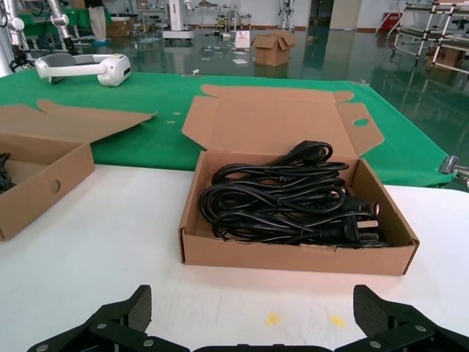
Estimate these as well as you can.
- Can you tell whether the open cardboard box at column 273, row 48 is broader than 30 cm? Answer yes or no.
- yes
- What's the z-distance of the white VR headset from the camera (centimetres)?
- 79.3 cm
